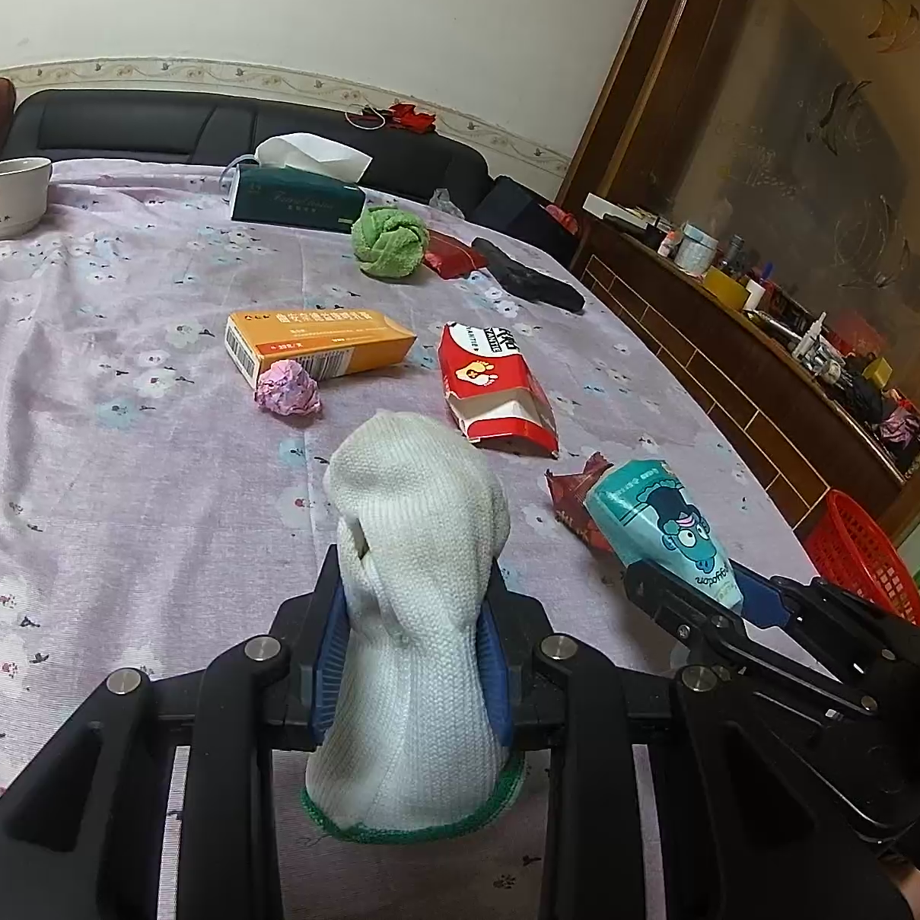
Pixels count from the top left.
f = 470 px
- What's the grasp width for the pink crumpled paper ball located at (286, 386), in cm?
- Around 3.1cm.
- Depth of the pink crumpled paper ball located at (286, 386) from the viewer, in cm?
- Around 20.9cm.
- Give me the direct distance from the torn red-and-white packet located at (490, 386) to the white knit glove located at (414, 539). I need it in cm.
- Around 18.5cm.
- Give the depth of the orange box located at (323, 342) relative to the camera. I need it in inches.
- Around 9.6in.
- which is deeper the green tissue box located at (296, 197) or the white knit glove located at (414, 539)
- The green tissue box.
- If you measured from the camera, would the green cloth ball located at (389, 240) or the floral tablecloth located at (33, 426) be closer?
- The floral tablecloth.
